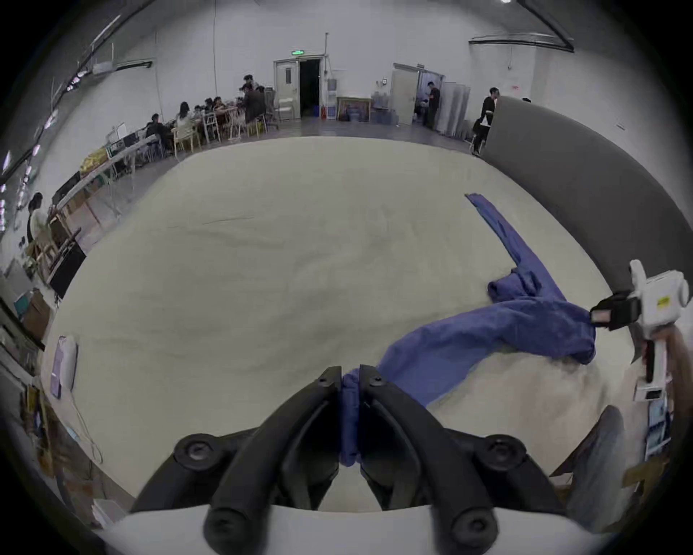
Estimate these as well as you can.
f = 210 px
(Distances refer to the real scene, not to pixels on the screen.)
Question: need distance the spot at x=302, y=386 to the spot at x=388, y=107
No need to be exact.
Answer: 276 inches

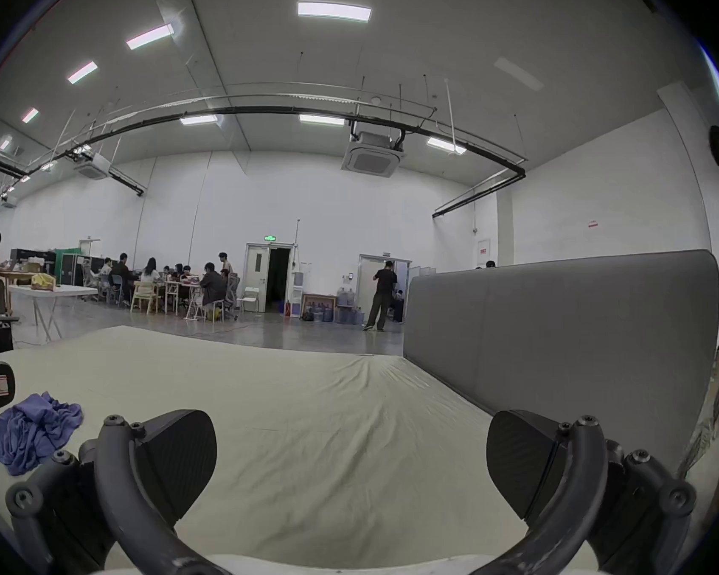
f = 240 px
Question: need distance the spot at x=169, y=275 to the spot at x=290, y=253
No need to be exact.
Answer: 139 inches

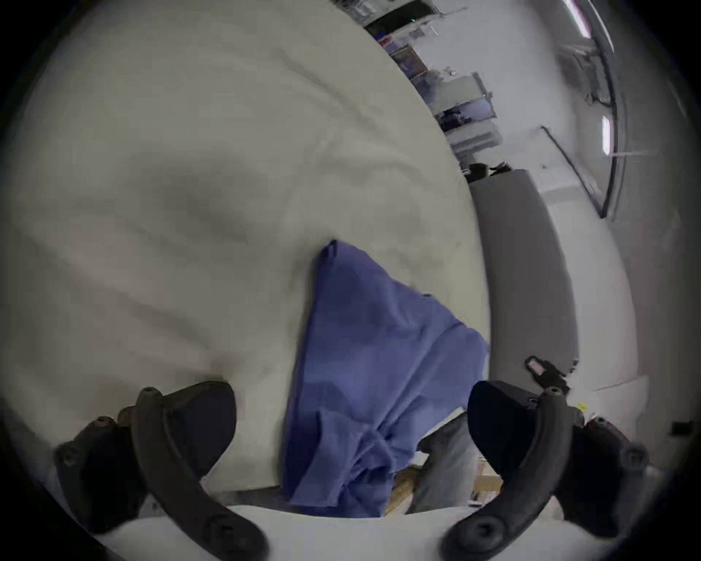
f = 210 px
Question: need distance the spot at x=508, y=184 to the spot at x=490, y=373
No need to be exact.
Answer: 49 inches

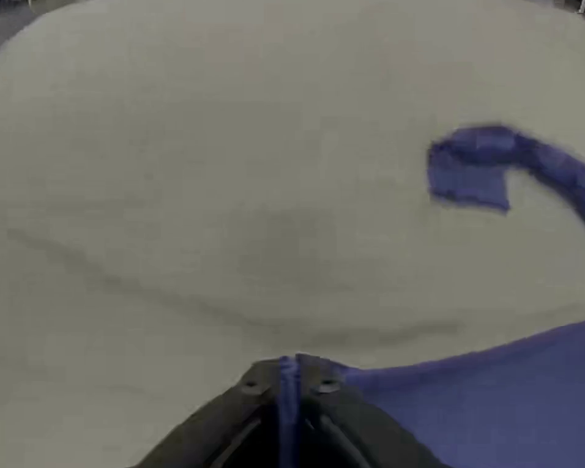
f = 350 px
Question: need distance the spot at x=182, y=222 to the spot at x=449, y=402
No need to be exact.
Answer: 10 inches

